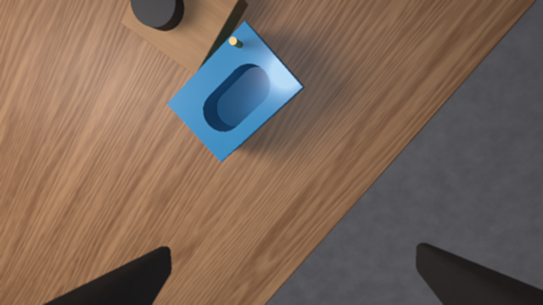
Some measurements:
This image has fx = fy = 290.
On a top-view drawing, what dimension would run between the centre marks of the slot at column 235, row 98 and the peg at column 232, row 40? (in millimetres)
Approx. 34mm.
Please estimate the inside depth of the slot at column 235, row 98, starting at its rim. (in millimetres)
Approx. 30mm.
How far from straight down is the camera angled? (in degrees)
Approx. 15 degrees.
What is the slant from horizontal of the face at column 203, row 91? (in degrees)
Approx. 0 degrees.
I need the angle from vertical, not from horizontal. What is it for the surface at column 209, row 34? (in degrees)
Approx. 90 degrees.
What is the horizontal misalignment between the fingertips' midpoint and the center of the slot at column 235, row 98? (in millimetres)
Approx. 80mm.
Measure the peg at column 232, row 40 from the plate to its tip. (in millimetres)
Approx. 16mm.
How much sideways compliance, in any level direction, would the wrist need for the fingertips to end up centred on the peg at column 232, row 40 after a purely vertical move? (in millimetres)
Approx. 109mm.
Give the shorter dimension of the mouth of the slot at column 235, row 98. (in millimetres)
Approx. 28mm.
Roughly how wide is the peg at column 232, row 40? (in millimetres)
Approx. 5mm.
